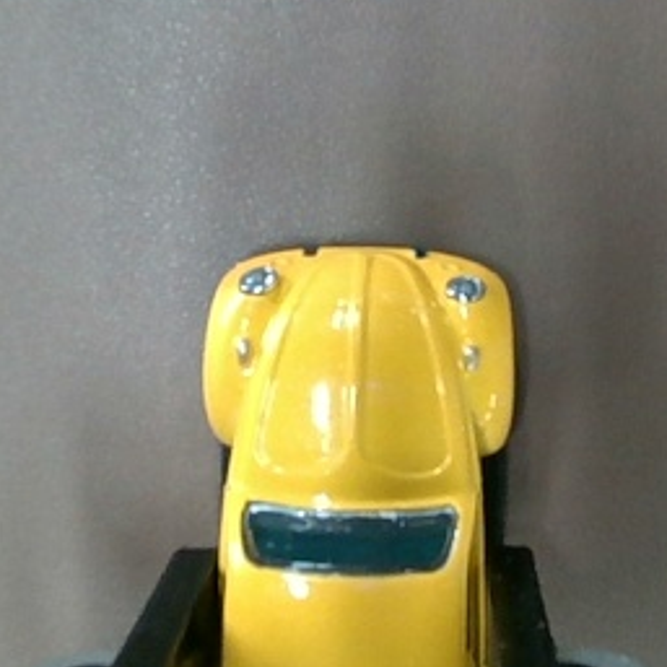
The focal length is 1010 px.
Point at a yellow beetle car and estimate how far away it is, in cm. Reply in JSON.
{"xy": [356, 364], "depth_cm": 14.2}
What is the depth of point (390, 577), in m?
0.135
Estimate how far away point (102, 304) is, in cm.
16.6
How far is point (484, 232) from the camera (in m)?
0.165
